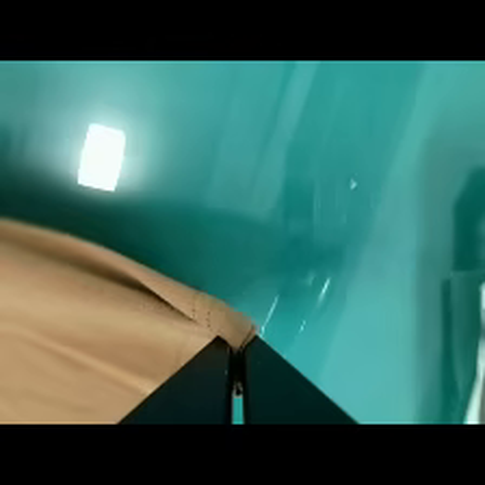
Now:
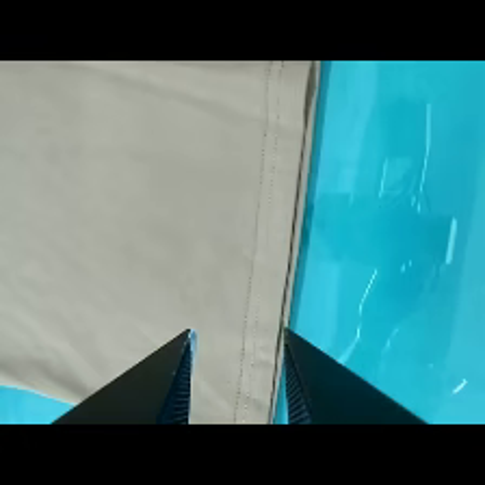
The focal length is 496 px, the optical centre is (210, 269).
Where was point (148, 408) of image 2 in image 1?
on the gripper
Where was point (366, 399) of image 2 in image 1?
on the gripper
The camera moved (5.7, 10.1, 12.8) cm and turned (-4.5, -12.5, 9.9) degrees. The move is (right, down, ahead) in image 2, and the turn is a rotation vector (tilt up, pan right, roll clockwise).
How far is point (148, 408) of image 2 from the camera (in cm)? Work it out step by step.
Match in image 1: it moves with the camera, so can't triangulate
Depth by eye: about 11.2 cm
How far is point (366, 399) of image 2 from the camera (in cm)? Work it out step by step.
Match in image 1: it moves with the camera, so can't triangulate
Depth by eye: about 11.8 cm
